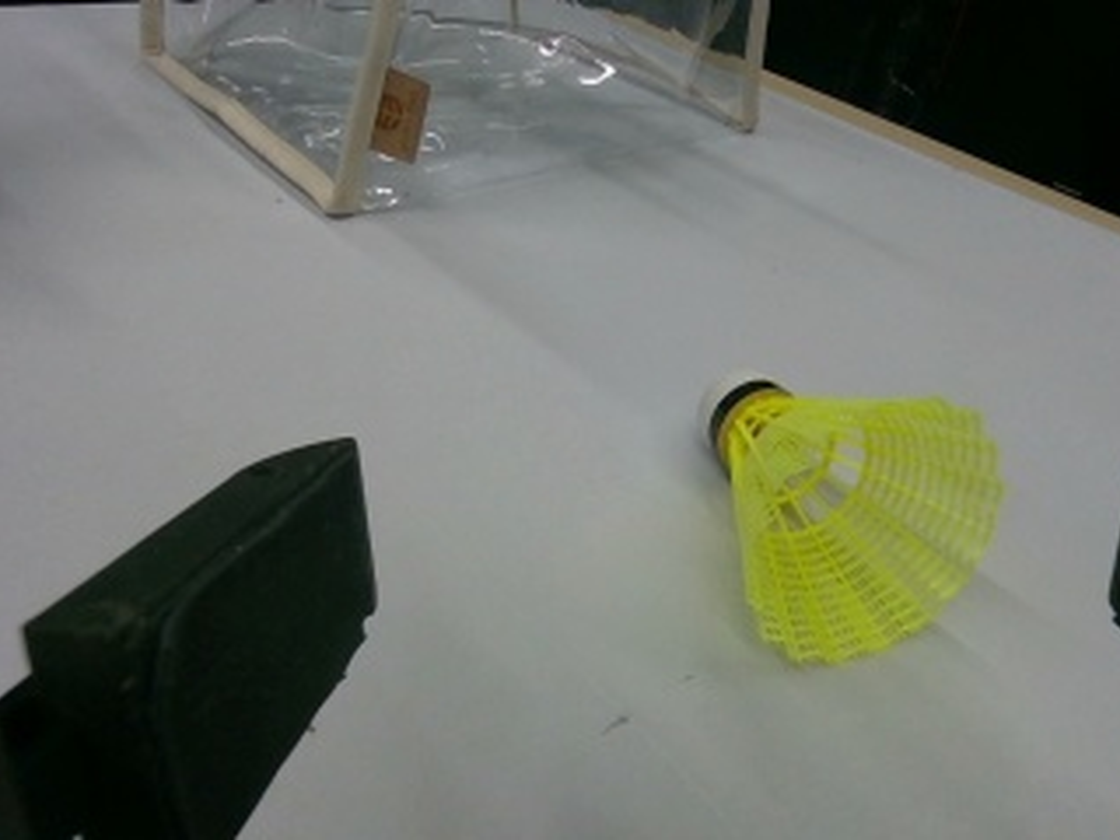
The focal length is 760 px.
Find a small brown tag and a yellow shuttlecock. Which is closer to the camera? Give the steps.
Small brown tag: pixel (404, 89), depth ≈ 28.5 cm
Yellow shuttlecock: pixel (869, 488), depth ≈ 19.5 cm
Comparison: 19.5 < 28.5
Closer to the camera: yellow shuttlecock
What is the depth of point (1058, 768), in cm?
16.0
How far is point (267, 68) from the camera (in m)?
0.393
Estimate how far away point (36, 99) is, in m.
0.340
